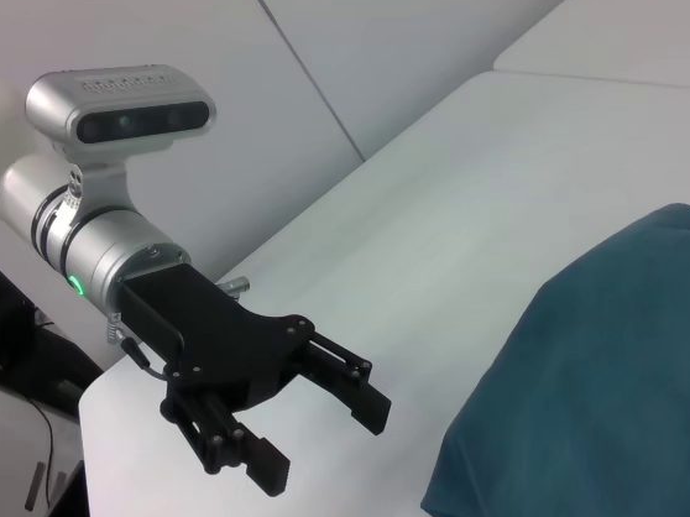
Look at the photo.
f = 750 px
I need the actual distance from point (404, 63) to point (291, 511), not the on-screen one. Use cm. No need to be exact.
Somewhere around 58 centimetres.
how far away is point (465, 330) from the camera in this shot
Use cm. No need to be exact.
Looks like 53 centimetres.
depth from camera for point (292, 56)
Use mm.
Close to 846 millimetres.
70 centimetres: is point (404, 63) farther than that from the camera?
Yes
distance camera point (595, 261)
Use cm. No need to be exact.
42 centimetres.
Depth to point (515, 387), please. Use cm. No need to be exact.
Its depth is about 39 centimetres.
